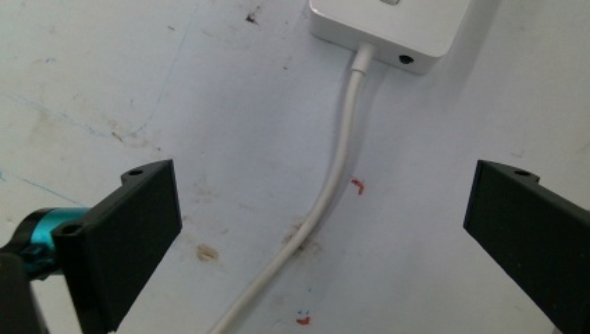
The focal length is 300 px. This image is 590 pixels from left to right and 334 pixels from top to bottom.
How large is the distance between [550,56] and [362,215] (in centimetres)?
15.7

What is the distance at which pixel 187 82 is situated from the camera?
0.21 m

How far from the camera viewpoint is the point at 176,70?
0.21m

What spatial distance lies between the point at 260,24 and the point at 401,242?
176 mm

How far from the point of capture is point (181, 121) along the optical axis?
0.21 m

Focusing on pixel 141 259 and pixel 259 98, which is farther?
pixel 259 98

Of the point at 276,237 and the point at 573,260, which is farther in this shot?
the point at 276,237

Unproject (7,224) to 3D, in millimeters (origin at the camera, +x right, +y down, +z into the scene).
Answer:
(-213, 43, 223)

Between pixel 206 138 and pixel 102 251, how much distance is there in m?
0.15

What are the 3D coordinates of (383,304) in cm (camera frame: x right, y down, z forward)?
(5.8, 9.0, 19.7)

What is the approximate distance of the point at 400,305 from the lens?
196 millimetres

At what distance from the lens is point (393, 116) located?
0.20 meters

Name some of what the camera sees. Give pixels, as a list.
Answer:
- white cord [334, 173]

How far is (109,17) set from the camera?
220 mm

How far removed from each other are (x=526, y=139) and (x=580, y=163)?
3.5 centimetres

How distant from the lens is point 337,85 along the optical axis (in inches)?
8.00

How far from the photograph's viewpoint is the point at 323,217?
202 millimetres
